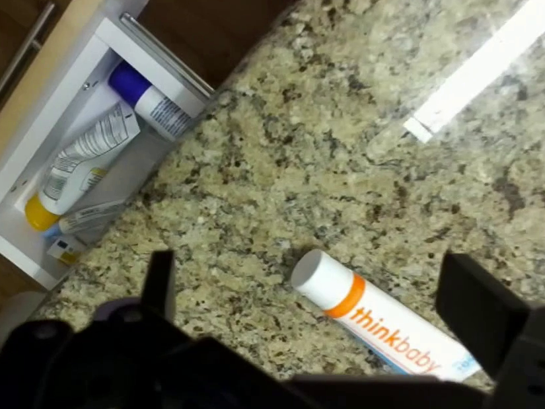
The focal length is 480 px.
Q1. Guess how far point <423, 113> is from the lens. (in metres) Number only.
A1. 0.336

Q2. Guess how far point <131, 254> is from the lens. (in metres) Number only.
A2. 0.380

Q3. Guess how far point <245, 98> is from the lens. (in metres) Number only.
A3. 0.335

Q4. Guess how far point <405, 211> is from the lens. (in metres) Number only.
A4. 0.358

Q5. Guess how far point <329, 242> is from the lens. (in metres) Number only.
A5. 0.367

